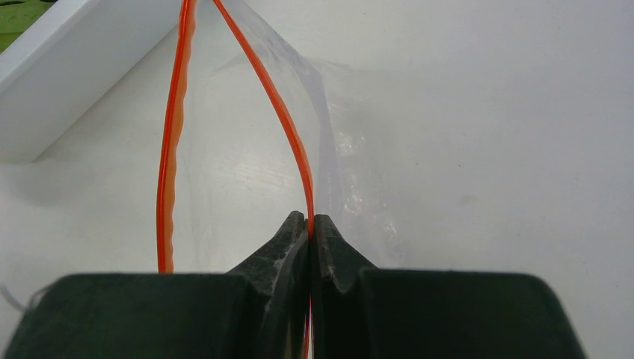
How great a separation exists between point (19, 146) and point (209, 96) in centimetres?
23.5

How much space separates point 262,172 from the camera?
1.354ft

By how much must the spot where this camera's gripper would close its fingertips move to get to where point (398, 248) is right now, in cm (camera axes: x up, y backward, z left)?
(-6.7, -24.1, -10.4)

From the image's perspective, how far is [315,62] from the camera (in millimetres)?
424

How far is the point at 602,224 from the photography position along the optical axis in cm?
37.7

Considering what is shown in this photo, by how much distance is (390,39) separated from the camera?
0.421 metres

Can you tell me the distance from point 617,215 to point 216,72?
0.519 m

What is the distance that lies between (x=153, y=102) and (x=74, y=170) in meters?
0.140

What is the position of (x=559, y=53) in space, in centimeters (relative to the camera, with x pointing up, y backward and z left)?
(15.8, -40.3, -31.0)

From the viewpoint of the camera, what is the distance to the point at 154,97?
0.433 m

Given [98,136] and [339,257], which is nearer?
[339,257]

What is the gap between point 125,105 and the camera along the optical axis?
17.11 inches

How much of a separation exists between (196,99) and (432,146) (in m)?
0.297

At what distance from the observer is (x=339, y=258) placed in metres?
0.091

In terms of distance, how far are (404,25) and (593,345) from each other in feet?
1.450

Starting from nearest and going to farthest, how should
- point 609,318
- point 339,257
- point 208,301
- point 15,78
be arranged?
point 208,301, point 339,257, point 15,78, point 609,318

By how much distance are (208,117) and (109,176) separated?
0.506 ft

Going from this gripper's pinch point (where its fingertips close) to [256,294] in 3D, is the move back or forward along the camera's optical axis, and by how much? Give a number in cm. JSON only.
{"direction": "back", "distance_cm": 10.5}

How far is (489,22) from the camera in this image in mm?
414

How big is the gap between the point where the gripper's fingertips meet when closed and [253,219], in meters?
0.271

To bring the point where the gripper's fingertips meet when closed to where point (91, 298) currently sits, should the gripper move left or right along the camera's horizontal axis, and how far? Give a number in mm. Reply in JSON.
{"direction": "left", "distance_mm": 20}

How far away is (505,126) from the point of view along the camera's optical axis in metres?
0.398

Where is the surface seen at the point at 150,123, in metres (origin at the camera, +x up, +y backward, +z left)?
(0.074, -0.430, 0.219)

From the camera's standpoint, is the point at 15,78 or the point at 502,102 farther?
the point at 502,102

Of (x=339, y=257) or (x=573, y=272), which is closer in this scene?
(x=339, y=257)

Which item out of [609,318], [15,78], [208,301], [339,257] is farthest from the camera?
[609,318]

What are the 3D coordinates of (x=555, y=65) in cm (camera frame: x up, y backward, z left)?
(14.2, -40.2, -30.4)
